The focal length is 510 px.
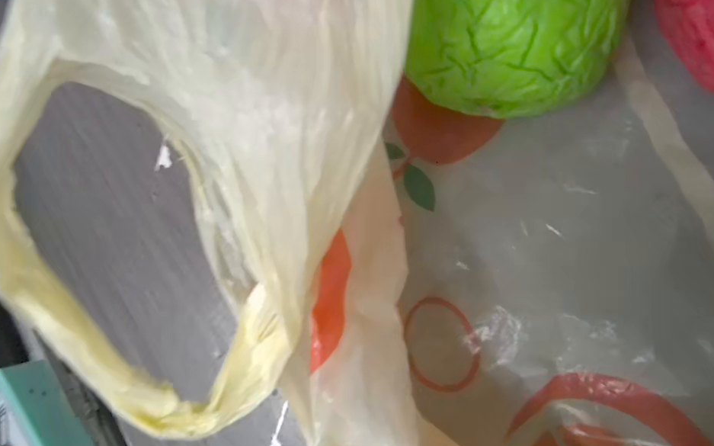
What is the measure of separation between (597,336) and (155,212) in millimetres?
197

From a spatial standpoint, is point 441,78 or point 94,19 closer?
point 94,19

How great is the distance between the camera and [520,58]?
15.6 cm

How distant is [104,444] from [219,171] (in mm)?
198

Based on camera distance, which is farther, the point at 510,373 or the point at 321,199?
the point at 510,373

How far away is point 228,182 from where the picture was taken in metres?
0.12

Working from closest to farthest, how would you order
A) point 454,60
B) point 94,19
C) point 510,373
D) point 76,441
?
point 94,19
point 454,60
point 510,373
point 76,441

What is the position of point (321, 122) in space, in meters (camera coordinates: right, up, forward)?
(-0.009, 0.021, 0.116)

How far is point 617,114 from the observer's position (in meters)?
0.20

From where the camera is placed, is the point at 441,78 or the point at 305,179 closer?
the point at 305,179

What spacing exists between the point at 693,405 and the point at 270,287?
14.2 cm

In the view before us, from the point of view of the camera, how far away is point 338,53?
0.11 m

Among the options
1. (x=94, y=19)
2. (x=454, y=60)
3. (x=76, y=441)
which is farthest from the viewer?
(x=76, y=441)

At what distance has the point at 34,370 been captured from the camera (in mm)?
251

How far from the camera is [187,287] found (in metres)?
0.24

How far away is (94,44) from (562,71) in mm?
129

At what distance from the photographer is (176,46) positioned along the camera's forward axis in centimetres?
11.5

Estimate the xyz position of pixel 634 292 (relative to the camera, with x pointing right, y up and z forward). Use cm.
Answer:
(8.9, -2.1, 18.9)

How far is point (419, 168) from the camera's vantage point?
0.21 metres

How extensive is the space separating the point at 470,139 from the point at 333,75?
0.11 m

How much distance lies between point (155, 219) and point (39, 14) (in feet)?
0.49

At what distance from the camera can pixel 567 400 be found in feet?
0.63

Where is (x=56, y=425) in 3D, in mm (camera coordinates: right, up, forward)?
(-154, -97, 240)
